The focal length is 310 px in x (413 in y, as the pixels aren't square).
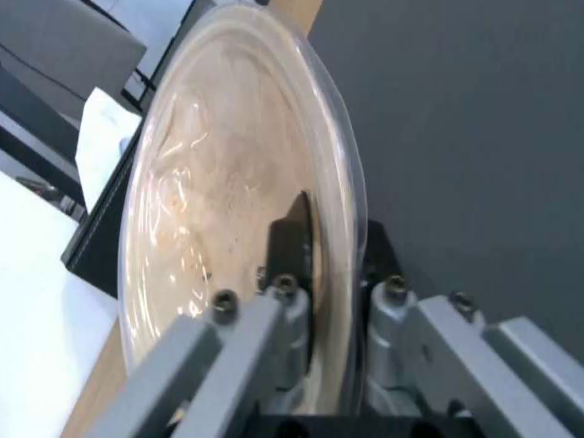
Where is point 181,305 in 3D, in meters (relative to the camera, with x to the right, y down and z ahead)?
(-0.068, 0.040, 0.187)

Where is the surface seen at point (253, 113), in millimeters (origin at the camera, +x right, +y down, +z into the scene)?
(-21, -44, 167)

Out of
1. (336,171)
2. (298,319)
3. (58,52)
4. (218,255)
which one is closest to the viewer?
(298,319)

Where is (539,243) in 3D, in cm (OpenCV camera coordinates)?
(8.9, 0.7, 10.8)

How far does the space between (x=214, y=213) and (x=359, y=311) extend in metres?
0.11

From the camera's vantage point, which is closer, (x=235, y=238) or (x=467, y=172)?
(x=467, y=172)

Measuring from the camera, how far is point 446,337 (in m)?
0.07

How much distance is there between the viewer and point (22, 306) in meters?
0.36

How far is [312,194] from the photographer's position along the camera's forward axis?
129 millimetres

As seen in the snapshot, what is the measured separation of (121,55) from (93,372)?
1271 millimetres

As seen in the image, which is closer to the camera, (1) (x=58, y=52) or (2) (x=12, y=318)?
(2) (x=12, y=318)

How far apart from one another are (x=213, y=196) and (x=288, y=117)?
2.79 inches

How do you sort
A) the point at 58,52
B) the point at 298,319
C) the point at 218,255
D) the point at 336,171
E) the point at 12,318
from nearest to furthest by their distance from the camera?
the point at 298,319
the point at 336,171
the point at 218,255
the point at 12,318
the point at 58,52

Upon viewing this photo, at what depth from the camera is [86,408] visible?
0.37 meters

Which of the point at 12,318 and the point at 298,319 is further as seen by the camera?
the point at 12,318

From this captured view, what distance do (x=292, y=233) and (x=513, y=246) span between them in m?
0.08

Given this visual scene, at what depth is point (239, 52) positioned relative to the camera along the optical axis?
6.26 inches

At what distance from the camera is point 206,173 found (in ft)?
0.63

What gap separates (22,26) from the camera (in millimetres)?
1118

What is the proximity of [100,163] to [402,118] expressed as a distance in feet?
1.02

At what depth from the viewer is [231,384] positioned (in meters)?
0.07

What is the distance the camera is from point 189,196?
0.20m

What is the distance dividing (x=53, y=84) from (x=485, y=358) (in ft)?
5.59
